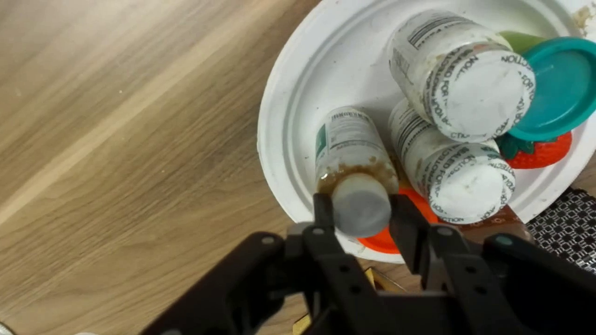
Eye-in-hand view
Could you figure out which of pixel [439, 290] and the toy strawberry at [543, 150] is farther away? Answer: toy strawberry at [543, 150]
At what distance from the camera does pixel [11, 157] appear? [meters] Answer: 0.252
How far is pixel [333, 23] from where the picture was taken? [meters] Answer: 0.180
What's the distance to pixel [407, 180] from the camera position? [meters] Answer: 0.201
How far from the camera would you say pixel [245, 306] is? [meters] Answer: 0.099
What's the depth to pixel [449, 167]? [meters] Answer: 0.154
